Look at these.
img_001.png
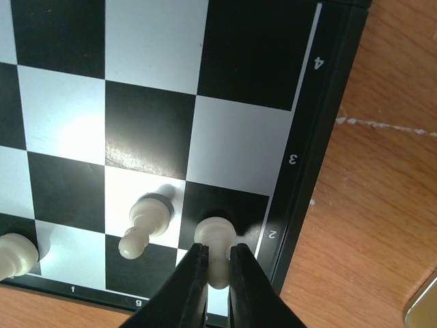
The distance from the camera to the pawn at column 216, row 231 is 97mm.
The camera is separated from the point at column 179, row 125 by 92mm.
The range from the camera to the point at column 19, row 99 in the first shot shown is 95mm.
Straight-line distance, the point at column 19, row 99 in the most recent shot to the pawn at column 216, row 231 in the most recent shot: 85mm.
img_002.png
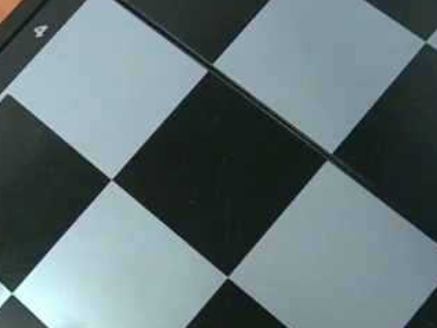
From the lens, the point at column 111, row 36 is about 122mm away.
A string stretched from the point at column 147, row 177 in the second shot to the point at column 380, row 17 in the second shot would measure 60mm.
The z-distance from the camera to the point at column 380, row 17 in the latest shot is 124mm.
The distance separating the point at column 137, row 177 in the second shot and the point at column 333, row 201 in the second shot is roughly 40mm.
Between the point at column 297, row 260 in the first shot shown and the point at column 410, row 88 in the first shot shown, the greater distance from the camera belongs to the point at column 297, row 260 in the first shot shown.
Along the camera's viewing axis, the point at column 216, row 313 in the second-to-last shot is 121mm out.
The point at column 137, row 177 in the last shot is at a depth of 113mm.
